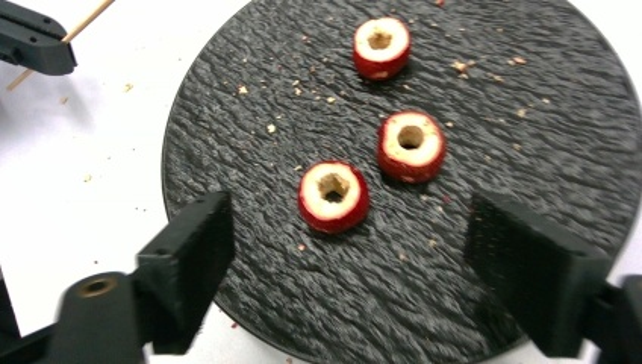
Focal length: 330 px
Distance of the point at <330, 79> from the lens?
about 17.6 centimeters
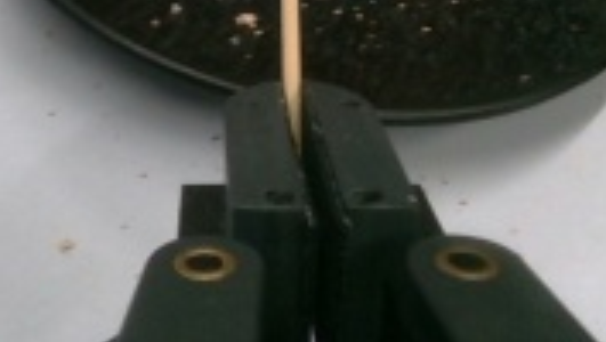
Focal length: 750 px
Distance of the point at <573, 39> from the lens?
about 19.7 centimeters
